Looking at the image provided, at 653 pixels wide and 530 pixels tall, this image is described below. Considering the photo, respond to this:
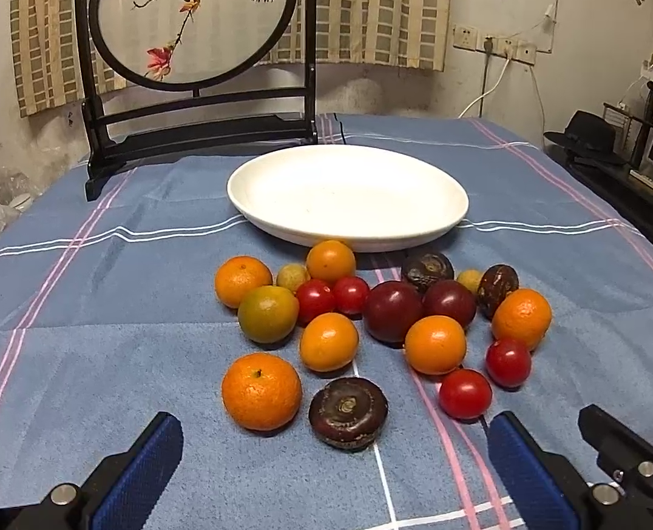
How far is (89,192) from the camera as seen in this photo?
18.25 inches

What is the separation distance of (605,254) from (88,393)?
0.513 m

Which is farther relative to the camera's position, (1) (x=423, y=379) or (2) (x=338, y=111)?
(2) (x=338, y=111)

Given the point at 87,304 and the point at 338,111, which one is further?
the point at 338,111

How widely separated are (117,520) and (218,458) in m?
0.126

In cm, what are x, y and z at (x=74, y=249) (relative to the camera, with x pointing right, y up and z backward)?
(-27.9, 2.6, -34.7)

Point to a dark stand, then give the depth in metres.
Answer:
[195,5], 0.412 metres

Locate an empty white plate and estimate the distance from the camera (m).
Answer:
(280, 199), 0.414 m

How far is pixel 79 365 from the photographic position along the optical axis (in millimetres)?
221

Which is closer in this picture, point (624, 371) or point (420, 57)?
point (624, 371)

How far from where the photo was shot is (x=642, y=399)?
0.627ft

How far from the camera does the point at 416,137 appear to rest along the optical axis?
2.149 ft

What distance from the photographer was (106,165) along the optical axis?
0.511 metres

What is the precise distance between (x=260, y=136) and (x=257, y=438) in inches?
18.35

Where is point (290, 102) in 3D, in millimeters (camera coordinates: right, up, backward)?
(-119, 551, -1168)

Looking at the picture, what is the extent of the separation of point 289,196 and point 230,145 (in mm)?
250

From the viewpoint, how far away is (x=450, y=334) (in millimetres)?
212

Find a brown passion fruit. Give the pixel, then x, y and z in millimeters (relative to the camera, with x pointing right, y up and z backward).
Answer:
(348, 412), at (11, -76, -181)

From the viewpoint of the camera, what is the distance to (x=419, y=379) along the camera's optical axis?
22.2 cm

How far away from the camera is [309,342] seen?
0.711 ft
